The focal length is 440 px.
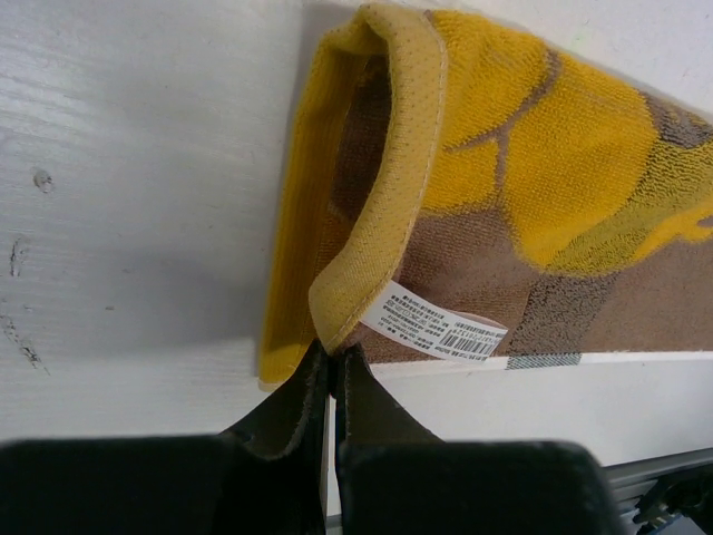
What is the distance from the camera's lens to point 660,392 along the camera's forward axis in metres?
0.31

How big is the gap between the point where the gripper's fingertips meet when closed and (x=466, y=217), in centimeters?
6.3

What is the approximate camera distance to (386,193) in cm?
11.0

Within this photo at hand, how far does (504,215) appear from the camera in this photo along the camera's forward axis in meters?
0.16

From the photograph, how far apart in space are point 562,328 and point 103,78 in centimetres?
21.0

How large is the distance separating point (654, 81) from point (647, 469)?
1.270 ft

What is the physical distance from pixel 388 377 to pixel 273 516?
142 mm

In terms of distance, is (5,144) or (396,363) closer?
(5,144)

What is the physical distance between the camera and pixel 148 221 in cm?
11.7

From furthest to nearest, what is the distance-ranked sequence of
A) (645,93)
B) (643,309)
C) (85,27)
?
1. (643,309)
2. (645,93)
3. (85,27)

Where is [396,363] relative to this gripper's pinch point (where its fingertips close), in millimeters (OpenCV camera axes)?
(22, 15, 35)

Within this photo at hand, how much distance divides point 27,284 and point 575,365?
0.25m

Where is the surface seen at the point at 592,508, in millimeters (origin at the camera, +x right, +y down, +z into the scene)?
(16, 17, 31)

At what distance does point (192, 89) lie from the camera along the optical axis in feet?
0.34

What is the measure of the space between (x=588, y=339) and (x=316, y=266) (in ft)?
0.54

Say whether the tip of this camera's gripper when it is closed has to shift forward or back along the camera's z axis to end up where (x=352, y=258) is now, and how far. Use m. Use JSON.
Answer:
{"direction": "back", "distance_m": 0.031}

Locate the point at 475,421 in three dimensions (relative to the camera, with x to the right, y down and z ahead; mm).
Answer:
(62, 84, 240)

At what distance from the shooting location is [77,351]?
131 mm

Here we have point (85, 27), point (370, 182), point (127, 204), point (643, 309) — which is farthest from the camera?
point (643, 309)

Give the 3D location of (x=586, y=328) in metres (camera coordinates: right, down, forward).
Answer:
(0.115, 0.029, 0.223)

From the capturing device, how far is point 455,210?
15.3 cm

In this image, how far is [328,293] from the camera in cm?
12.3

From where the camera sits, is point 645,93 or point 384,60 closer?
point 384,60

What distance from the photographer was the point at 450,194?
0.489 ft

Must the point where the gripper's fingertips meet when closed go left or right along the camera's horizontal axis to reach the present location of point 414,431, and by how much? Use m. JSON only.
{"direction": "right", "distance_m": 0.017}

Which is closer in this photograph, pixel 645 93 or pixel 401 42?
pixel 401 42

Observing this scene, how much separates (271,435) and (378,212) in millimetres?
61
